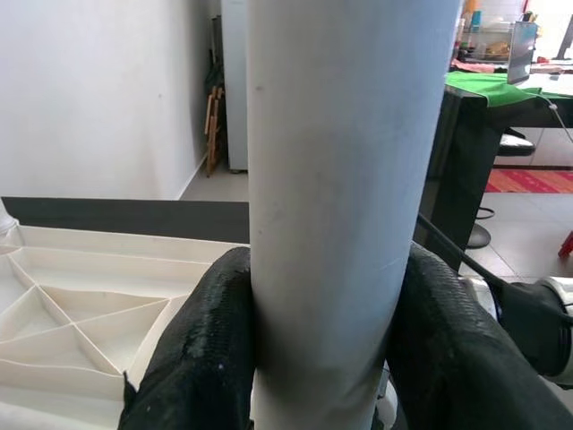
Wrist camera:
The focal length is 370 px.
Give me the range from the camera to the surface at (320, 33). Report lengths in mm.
In camera coordinates, the surface at (320, 33) has a depth of 51 mm.

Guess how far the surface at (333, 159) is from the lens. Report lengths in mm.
In camera coordinates, the surface at (333, 159) has a depth of 55 mm.

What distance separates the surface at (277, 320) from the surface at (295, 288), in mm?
The distance separating the surface at (277, 320) and the surface at (295, 288) is roughly 9 mm.

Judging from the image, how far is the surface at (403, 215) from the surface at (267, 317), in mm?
The direct distance between the surface at (403, 215) and the surface at (267, 317) works out to 32 mm.

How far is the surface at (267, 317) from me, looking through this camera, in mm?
The surface at (267, 317) lies at roughly 71 mm from the camera.

